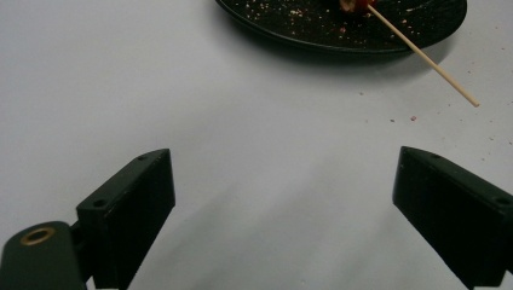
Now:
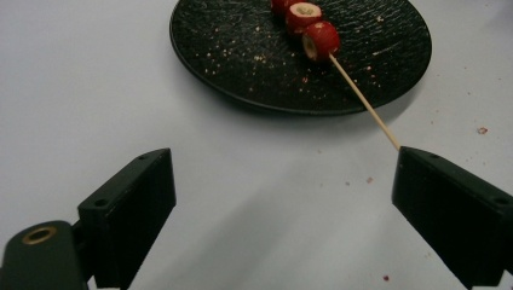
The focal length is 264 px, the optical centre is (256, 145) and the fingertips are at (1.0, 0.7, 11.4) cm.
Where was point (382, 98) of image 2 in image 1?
[424, 41]
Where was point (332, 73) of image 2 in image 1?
[368, 26]
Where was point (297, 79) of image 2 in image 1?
[334, 29]
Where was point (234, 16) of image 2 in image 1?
out of view
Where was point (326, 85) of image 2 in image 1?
[364, 34]
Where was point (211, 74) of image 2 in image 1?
[252, 19]
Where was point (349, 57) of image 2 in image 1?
[383, 13]
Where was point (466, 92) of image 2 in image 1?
[500, 47]
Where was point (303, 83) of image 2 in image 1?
[341, 33]
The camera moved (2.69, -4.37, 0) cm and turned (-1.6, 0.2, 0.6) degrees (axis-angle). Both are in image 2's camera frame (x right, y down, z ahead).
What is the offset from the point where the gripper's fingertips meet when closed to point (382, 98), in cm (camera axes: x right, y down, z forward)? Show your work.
Same point in image 1: (424, 41)
Lens distortion: small
Without the rotation = (424, 41) rotated by (1.6, -0.2, -0.6) degrees = (423, 31)
Disparity in y = 31 - 98 = -67 px
Pixels from centre = 31 - 145 = -114 px
Depth = (focal length × move down - pixels from centre × move ahead) / disparity = (264 × (-4.37) - (-114) × 0) / (-67) = (-1153.68 - 0) / (-67) = -1153.68 / (-67) = 17.2 cm
Right of the camera = (x - centre x) × depth / focal length = (382 - 256) × 17.2 / 264 = 8.2 cm
Down from the camera = (y - centre y) × depth / focal length = (98 - 145) × 17.2 / 264 = -3.1 cm
Offset = (right, down, depth) - fingertips = (8.2, -3.1, 17.2) - (1.0, 0.7, 11.4) = (7.2, -3.8, 5.8) cm
If I closed now, would that point be between the fingertips? no
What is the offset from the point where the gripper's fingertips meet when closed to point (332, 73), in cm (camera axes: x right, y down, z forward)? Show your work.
Same point in image 1: (368, 26)
Lens distortion: small
Without the rotation = (368, 26) rotated by (1.6, -0.2, -0.6) degrees = (367, 16)
Disparity in y = 16 - 73 = -57 px
Pixels from centre = 16 - 145 = -129 px
Depth = (focal length × move down - pixels from centre × move ahead) / disparity = (264 × (-4.37) - (-129) × 0) / (-57) = (-1153.68 - 0) / (-57) = -1153.68 / (-57) = 20.2 cm
Right of the camera = (x - centre x) × depth / focal length = (332 - 256) × 20.2 / 264 = 5.8 cm
Down from the camera = (y - centre y) × depth / focal length = (73 - 145) × 20.2 / 264 = -5.5 cm
Offset = (right, down, depth) - fingertips = (5.8, -5.5, 20.2) - (1.0, 0.7, 11.4) = (4.8, -6.2, 8.8) cm
If I closed now, would that point be between the fingertips? no
